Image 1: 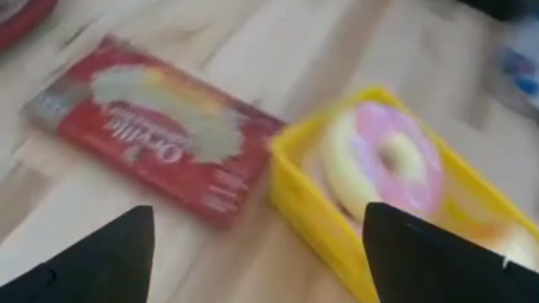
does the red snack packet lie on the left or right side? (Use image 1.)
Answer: left
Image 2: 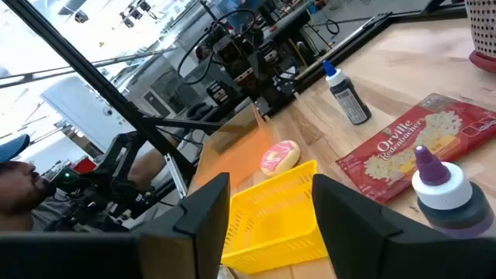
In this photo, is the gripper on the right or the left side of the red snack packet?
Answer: left
